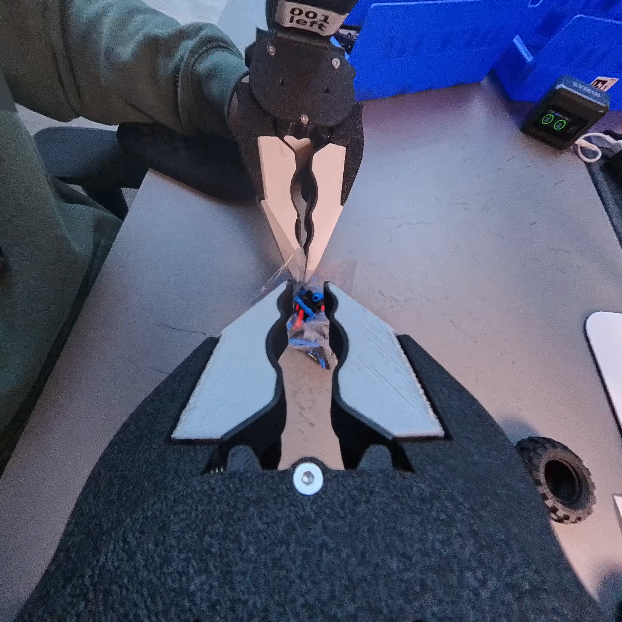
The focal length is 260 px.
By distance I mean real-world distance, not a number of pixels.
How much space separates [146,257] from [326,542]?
27.2 cm

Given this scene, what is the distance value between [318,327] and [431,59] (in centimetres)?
42.3

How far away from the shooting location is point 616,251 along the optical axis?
32.6cm

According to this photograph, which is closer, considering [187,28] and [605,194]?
[187,28]

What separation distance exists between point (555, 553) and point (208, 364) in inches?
3.45

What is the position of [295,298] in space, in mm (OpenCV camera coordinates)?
(-12, -10, 203)

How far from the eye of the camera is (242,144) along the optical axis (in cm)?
17.5

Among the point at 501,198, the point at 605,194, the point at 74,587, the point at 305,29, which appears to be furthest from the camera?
the point at 605,194

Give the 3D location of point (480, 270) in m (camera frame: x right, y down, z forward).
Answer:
(0.188, -0.044, 0.289)

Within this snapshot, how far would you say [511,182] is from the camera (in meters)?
0.352

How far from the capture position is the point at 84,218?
23.7 centimetres

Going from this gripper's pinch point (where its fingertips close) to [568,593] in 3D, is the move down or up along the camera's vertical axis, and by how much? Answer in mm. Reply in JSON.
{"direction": "down", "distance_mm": 60}

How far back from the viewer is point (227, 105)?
224 millimetres

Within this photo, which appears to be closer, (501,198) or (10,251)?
(10,251)

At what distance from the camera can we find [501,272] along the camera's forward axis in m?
0.292

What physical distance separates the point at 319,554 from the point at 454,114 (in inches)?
20.96

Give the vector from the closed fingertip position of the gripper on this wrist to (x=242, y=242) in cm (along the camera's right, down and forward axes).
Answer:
(-7.0, -5.5, 11.3)

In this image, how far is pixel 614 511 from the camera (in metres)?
0.211

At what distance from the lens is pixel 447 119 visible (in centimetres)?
38.8

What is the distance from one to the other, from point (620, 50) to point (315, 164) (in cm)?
53.6

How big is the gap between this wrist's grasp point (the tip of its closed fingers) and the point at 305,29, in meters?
0.166

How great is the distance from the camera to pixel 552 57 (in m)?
0.370

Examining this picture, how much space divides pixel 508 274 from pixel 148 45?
421mm

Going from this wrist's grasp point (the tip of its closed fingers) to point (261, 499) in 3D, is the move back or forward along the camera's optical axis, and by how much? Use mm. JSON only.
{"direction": "back", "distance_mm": 104}

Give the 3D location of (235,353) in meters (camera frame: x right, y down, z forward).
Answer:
(-0.025, 0.014, 0.087)

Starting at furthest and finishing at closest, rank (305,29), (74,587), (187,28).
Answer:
(187,28) → (305,29) → (74,587)

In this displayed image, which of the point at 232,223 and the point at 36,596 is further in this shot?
the point at 232,223
